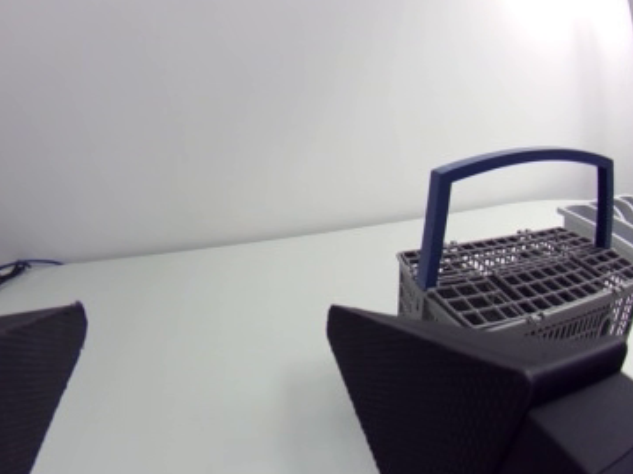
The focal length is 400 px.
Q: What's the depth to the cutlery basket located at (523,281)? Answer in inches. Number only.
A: 11.5
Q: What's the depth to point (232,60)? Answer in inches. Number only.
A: 26.7
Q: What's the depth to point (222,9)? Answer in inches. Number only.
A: 25.3
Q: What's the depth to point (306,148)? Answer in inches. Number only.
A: 30.3
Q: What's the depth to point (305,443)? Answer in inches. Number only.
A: 11.9
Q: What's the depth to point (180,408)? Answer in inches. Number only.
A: 13.3
